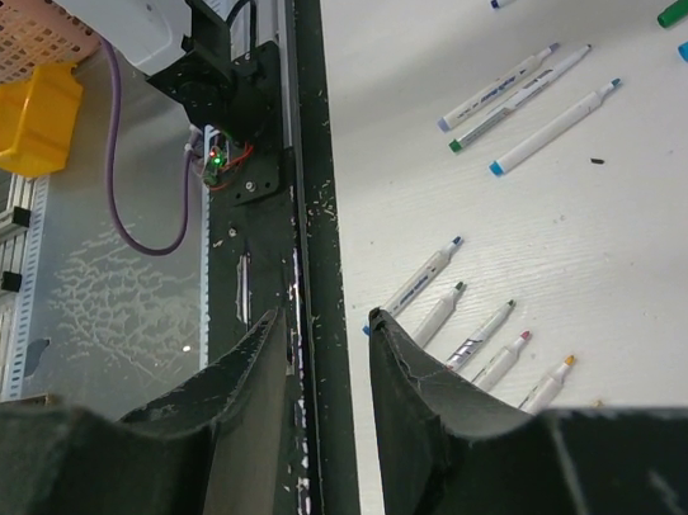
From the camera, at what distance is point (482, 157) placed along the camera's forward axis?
415 millimetres

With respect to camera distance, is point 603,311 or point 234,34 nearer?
point 603,311

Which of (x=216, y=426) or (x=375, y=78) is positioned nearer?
(x=216, y=426)

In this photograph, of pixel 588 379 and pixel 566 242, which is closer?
pixel 588 379

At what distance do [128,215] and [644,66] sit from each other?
0.579 meters

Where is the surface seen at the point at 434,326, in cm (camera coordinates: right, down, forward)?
(7.2, 5.5, 39.4)

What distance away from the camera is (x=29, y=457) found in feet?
0.107

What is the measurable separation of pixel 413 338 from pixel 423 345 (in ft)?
0.035

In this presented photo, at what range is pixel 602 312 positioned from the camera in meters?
0.342

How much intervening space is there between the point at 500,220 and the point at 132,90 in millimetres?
581

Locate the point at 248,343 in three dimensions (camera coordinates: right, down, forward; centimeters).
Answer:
(-2.2, 2.0, 11.2)

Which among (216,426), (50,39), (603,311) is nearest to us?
(216,426)

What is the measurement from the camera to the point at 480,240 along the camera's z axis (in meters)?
0.398

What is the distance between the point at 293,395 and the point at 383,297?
12.1 cm

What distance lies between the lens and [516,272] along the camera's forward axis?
37.8cm

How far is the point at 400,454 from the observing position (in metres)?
0.076

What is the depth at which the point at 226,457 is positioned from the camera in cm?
6.2

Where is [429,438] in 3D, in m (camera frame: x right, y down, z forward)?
(0.010, 0.022, 0.059)

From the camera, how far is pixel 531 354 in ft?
1.172

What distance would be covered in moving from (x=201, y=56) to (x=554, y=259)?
0.334 metres

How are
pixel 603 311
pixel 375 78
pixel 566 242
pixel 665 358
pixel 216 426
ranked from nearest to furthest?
pixel 216 426
pixel 665 358
pixel 603 311
pixel 566 242
pixel 375 78

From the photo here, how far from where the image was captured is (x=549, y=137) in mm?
387

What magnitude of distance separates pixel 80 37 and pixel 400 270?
0.666 metres
